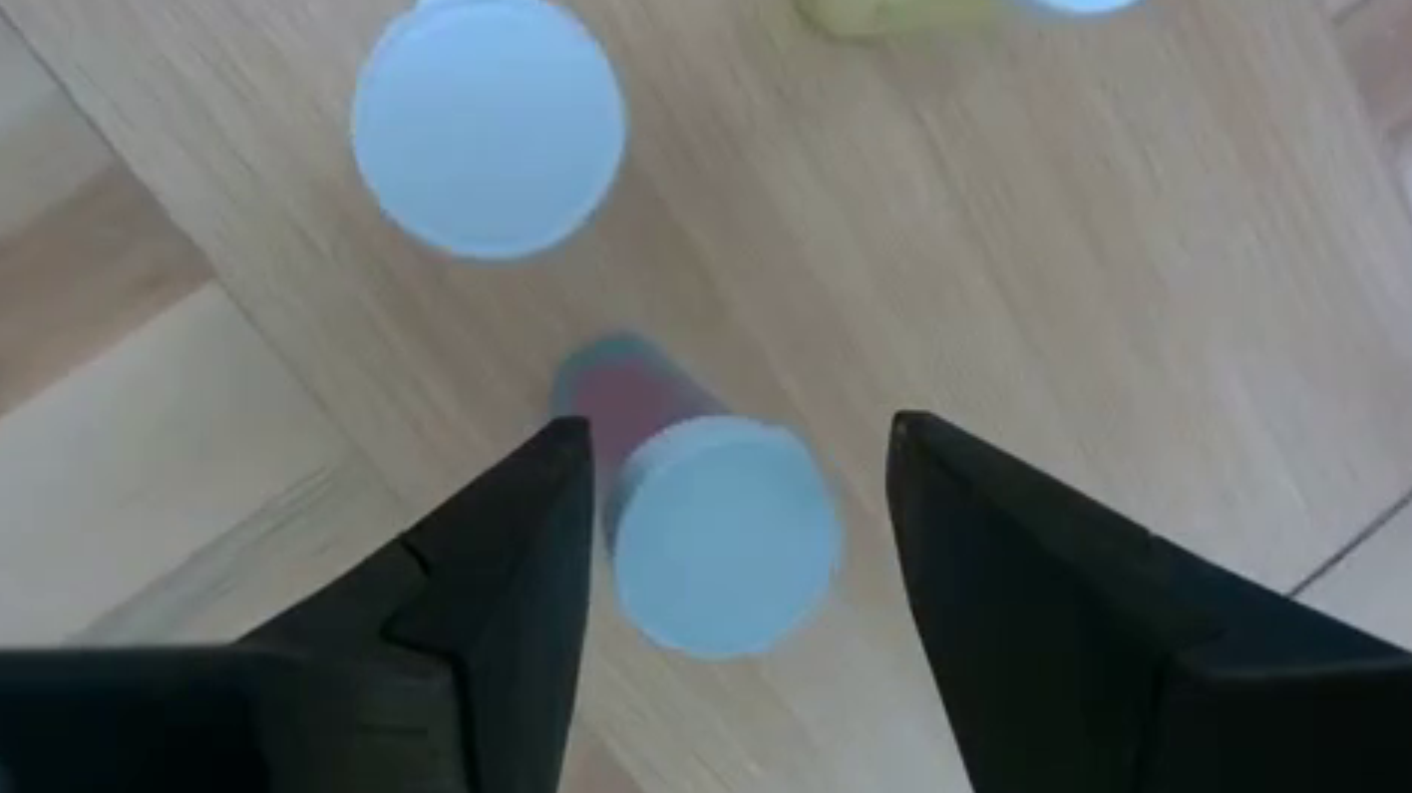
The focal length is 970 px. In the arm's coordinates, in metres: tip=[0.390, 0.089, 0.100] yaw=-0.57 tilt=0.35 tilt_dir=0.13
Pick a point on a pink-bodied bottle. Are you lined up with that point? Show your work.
Pink-bodied bottle: at (722, 528)
Where the gripper would land: (741, 459)
Gap right in the picture: about -0.004 m
Gap up in the picture: about -0.006 m
Picture right, in the arm's axes = (cos(yaw), sin(yaw)) = (cos(-0.57), sin(-0.57)) = (0.842, -0.540)
Picture up, in the arm's axes = (-sin(yaw), cos(yaw)) = (0.540, 0.842)
Move = gap right * picture right + gap up * picture up = -0.004 * (0.842, -0.540) + (-0.006) * (0.540, 0.842) = (-0.007, -0.003) m
Target = tip + move = (0.390, 0.089) + (-0.007, -0.003) = (0.383, 0.086) m
Length of the move = sqrt((-0.007)^2 + (-0.003)^2) = 0.008 m
Lined up (within 0.02 m)? 0.008 < 0.02, so yes
